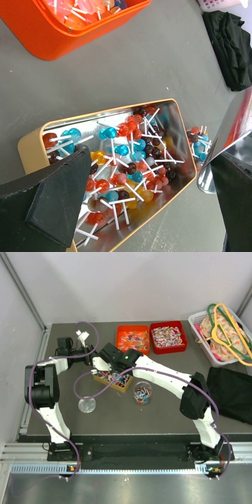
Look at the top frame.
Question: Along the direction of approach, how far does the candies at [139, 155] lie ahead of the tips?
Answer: 61mm.

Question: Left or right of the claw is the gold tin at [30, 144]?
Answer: Left.

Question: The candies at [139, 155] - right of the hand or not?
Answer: No.

